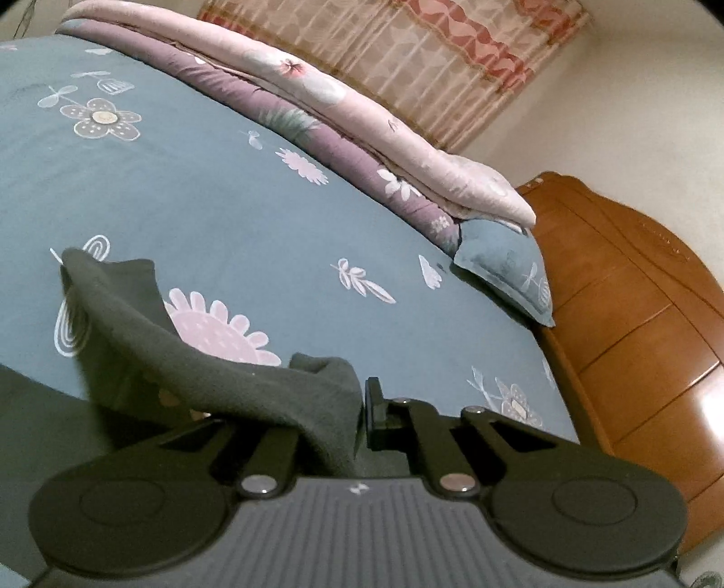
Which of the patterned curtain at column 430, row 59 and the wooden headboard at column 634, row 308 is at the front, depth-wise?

wooden headboard

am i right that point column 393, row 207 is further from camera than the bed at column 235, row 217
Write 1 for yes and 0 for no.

1

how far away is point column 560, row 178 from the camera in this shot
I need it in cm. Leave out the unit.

143.0

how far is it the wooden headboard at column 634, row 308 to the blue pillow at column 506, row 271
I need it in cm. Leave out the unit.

44.3

